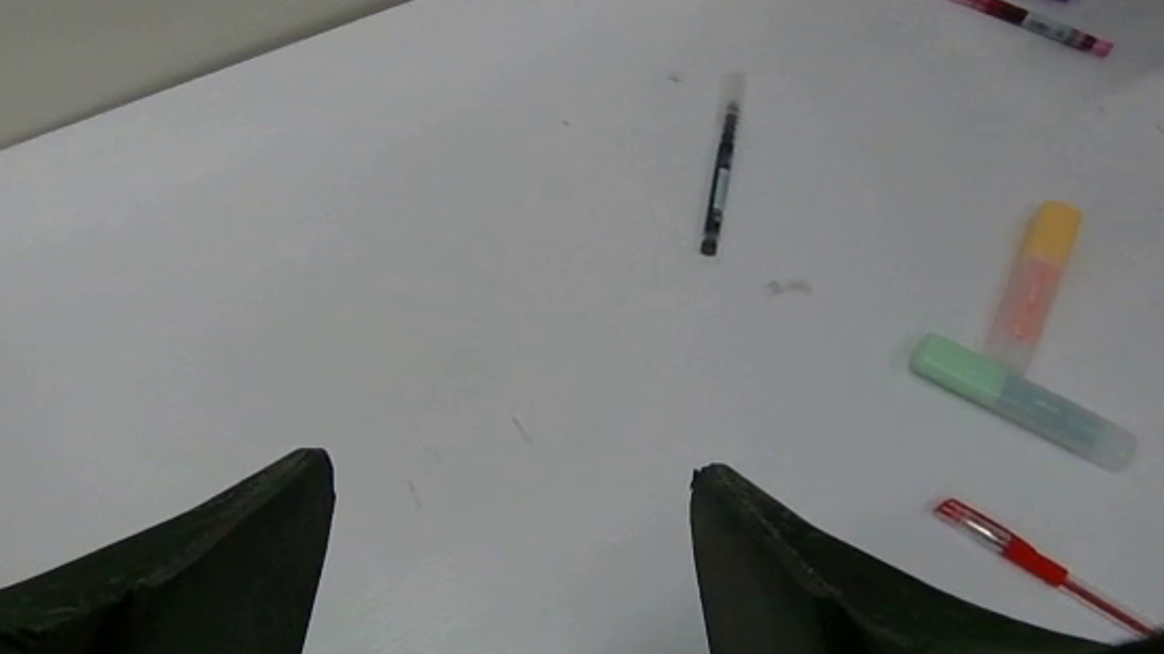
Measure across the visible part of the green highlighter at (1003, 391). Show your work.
Real size ≈ 12.1 cm
Opposite edges: (916, 348), (1132, 456)
Size in pixels = √((1132 - 916)² + (456 - 348)²) = 241 px
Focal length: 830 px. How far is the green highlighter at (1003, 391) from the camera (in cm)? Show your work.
Depth = focal length · real size / size in pixels = 830 · 12.1 / 241 = 41.7 cm
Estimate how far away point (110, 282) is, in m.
0.47
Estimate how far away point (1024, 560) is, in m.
0.40
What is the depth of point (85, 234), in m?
0.48
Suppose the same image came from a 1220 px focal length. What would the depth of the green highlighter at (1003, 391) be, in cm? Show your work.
Depth = focal length · real size / size in pixels = 1220 · 12.1 / 241 = 61.3 cm
